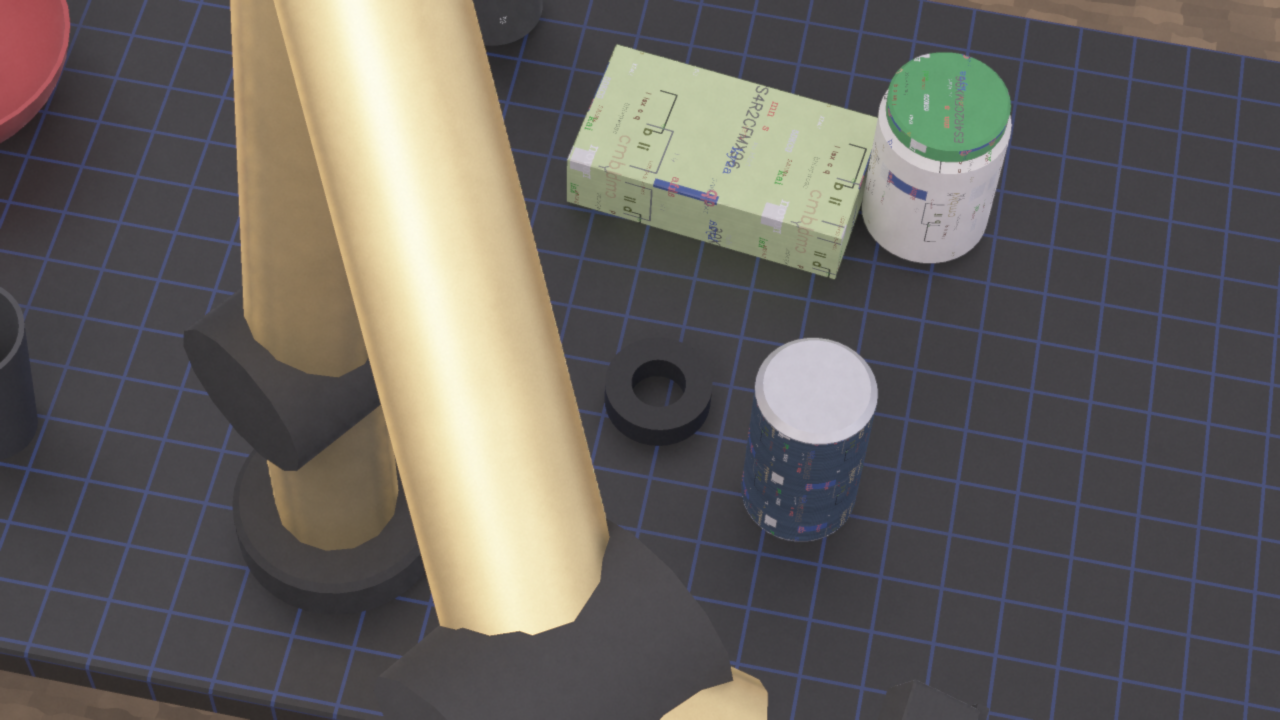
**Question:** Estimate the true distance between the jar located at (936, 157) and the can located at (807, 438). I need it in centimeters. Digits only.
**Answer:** 21

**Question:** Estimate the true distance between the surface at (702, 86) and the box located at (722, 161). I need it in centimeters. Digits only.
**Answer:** 6

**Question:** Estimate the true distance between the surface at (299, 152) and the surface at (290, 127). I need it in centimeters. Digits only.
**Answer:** 2

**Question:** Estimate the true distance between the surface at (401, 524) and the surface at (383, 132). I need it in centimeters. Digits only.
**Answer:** 57

